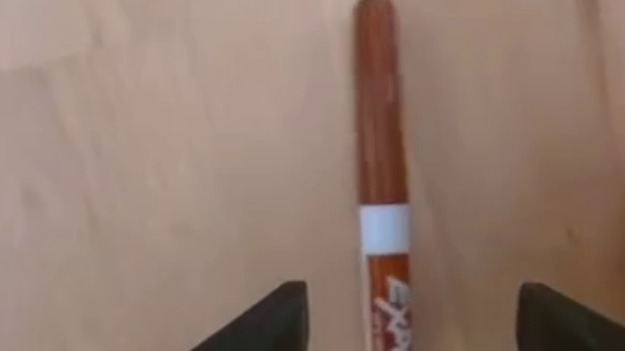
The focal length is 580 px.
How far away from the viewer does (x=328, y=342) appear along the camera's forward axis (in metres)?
0.137

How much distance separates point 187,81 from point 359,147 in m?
0.045

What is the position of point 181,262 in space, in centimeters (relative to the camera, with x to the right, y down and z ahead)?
(-3.1, 2.1, 14.2)

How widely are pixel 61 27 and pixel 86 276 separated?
0.061 meters

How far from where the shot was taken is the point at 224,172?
5.63 inches

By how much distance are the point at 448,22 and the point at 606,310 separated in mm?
80

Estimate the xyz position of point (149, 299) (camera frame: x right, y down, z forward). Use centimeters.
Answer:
(-3.9, 3.0, 14.1)

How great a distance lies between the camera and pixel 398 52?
139 millimetres

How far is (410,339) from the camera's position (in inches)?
5.11

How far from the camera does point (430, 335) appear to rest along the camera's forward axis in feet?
0.444

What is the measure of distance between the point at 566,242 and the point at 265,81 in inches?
3.26

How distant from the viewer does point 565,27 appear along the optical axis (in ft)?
0.463

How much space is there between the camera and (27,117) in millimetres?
148

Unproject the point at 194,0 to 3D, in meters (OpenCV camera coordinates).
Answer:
(-0.028, -0.042, 0.148)

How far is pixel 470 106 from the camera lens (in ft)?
0.462

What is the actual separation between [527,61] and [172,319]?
0.106 m

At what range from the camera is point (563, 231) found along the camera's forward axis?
0.136 m

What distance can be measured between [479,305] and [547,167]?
3.7 cm
